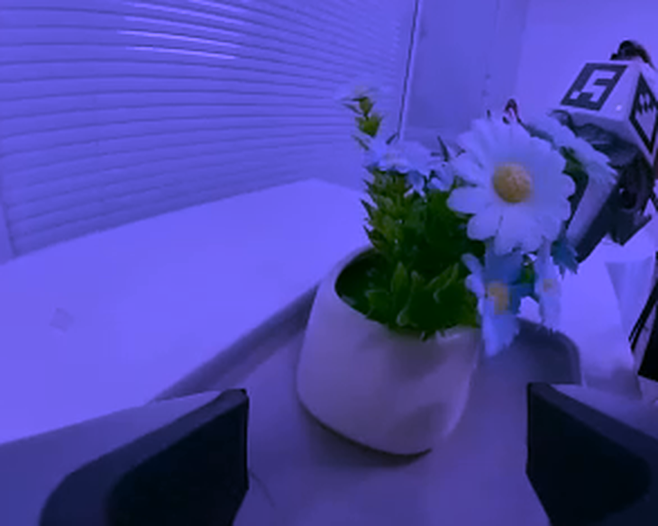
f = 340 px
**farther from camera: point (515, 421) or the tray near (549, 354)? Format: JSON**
{"result": "tray near (549, 354)"}

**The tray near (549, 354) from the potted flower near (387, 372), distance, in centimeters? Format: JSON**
{"result_cm": 17.9}

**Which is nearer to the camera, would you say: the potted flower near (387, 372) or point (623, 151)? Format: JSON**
{"result": "potted flower near (387, 372)"}

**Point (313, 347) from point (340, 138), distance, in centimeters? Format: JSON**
{"result_cm": 81.7}

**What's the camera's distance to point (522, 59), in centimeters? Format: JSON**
{"result_cm": 234.3}

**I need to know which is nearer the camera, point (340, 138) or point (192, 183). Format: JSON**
{"result": "point (192, 183)"}

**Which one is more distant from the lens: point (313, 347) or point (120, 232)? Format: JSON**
{"result": "point (120, 232)"}

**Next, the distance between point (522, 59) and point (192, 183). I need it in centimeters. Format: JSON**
{"result_cm": 305.7}

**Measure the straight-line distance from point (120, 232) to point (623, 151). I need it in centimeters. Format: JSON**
{"result_cm": 55.7}

